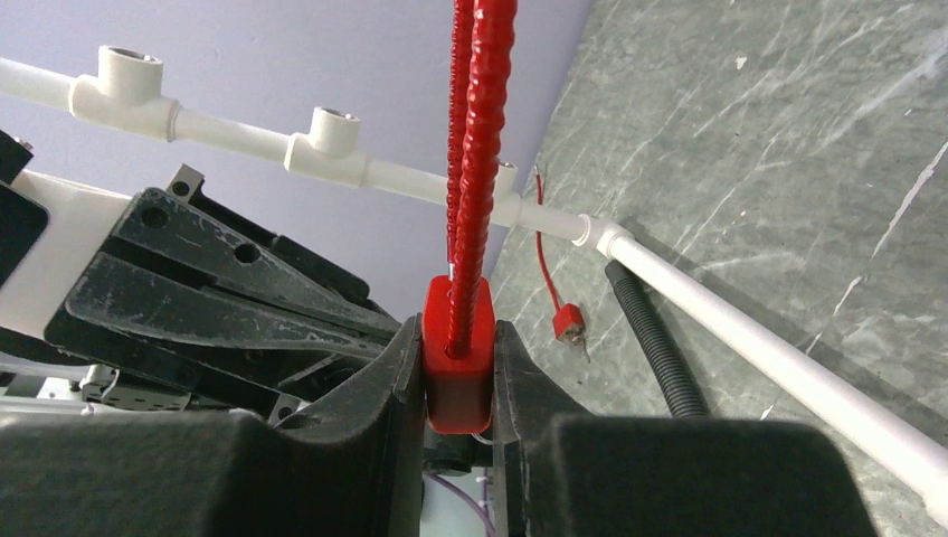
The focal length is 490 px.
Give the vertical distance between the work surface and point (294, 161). 32.7 cm
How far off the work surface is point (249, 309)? 32.5 cm
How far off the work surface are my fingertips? 26.3 cm
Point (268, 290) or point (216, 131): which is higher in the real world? point (216, 131)
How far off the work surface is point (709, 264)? 0.0 cm
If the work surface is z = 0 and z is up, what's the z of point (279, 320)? 31.5 cm
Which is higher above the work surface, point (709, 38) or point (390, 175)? point (390, 175)
